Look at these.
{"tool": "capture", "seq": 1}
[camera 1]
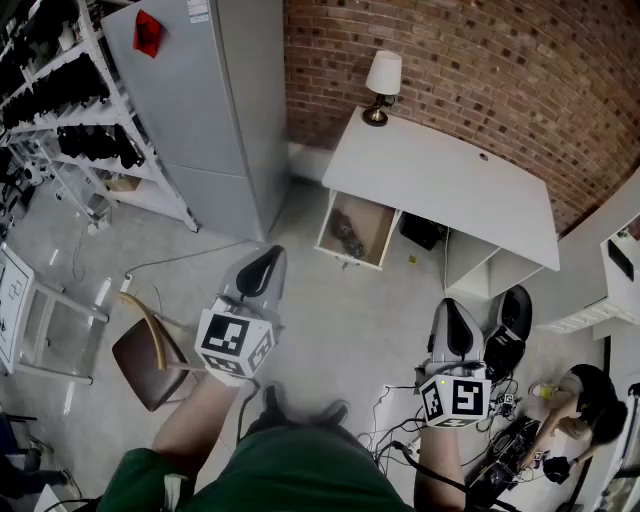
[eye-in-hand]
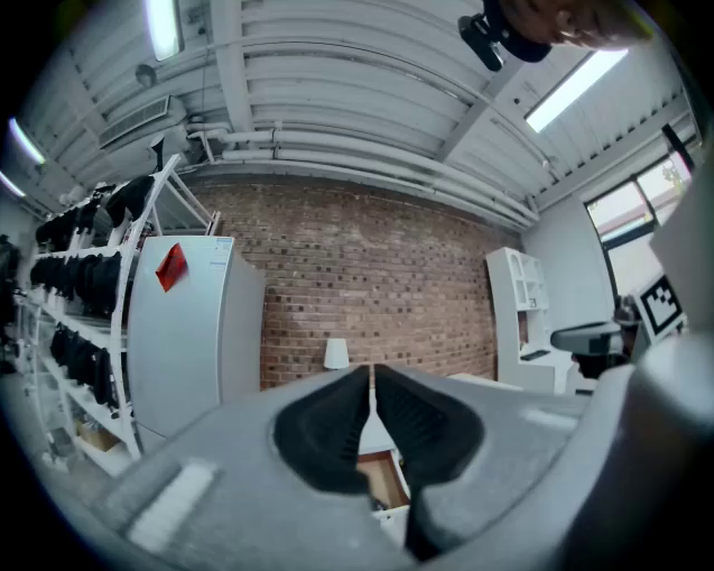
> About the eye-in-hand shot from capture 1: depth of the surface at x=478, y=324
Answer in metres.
1.41 m
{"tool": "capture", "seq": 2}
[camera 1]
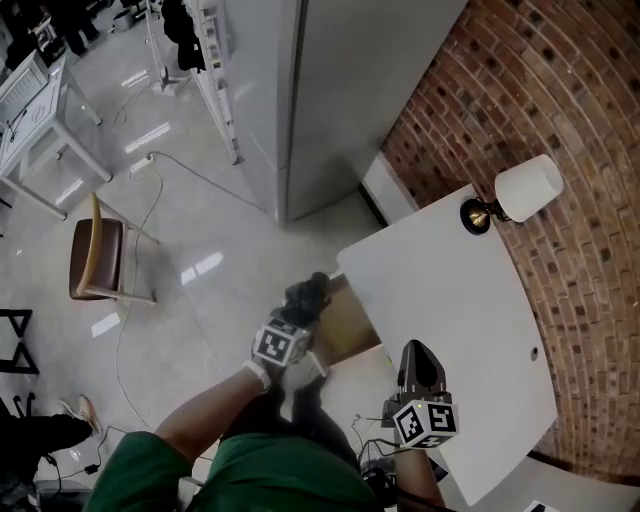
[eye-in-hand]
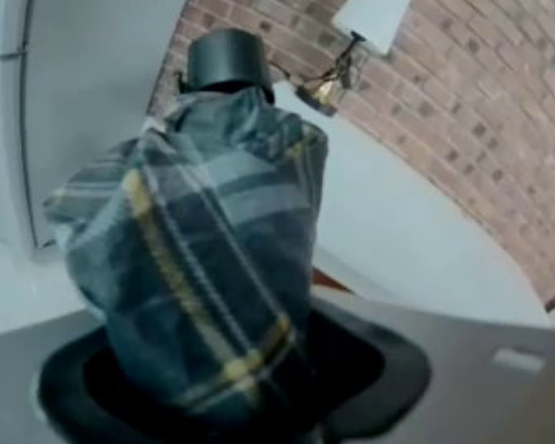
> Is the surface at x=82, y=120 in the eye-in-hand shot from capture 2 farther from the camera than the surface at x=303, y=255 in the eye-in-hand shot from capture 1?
no
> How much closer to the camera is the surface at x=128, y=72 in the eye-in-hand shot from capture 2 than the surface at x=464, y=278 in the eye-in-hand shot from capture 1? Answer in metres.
0.97 m
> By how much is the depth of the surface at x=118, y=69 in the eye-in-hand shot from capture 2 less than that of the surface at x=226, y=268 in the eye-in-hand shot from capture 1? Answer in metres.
0.07 m
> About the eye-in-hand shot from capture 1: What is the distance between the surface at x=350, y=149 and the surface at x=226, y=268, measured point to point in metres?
1.30 m
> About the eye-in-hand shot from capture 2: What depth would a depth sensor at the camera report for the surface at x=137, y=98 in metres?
0.64 m
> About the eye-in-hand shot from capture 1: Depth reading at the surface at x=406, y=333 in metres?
1.25 m
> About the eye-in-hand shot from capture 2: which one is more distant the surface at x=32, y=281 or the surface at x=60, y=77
the surface at x=32, y=281
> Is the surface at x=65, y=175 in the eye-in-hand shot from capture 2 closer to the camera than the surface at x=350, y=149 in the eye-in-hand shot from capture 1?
yes
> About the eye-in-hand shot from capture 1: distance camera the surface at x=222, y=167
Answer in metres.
1.22 m
